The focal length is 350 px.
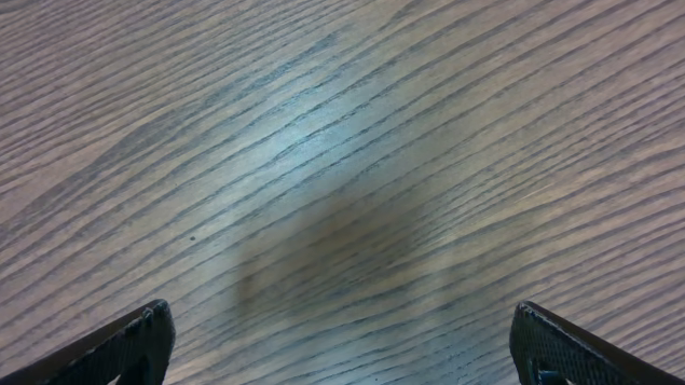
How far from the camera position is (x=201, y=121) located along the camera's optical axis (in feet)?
0.58

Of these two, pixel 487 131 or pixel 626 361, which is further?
pixel 487 131

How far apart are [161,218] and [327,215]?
8.5 cm

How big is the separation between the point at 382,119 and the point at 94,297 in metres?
0.17

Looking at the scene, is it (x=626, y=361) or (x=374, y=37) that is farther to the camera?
(x=374, y=37)

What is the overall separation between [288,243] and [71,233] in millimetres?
112

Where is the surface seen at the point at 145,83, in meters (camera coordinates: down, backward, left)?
(-0.056, -0.177, 0.101)

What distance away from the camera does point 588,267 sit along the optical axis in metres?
0.18

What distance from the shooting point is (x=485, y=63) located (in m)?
0.18

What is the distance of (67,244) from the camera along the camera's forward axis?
17.7cm

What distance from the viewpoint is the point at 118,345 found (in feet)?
0.24

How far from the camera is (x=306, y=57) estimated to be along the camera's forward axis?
17.7 centimetres

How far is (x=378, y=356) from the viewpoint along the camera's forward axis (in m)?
0.18

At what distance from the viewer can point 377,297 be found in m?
0.18

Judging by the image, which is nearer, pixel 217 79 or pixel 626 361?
pixel 626 361

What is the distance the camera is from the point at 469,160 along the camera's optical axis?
0.18 meters

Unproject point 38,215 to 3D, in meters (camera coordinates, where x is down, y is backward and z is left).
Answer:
(0.012, -0.177, 0.156)

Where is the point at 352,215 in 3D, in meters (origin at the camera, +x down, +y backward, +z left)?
(0.012, -0.179, -0.005)

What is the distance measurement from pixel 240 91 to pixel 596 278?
0.21 meters

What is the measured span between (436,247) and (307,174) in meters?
0.07

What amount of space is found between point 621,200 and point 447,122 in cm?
9.9
